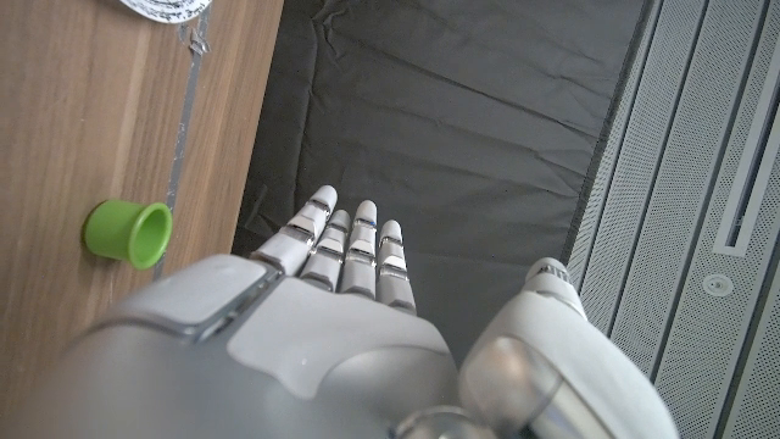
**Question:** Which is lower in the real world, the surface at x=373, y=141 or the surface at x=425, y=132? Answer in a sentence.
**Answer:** It's the surface at x=373, y=141.

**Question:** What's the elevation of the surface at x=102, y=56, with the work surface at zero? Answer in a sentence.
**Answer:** Its height is 0.0 inches.

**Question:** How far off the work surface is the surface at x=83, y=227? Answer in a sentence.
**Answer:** It's 0.0 inches up.

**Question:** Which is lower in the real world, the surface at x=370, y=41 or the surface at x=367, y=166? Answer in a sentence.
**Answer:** The surface at x=370, y=41 is lower.

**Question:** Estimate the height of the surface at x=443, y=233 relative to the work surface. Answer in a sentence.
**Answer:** It's 17.5 inches up.

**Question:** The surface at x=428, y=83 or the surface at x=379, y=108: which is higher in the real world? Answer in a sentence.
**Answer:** The surface at x=428, y=83 is higher.

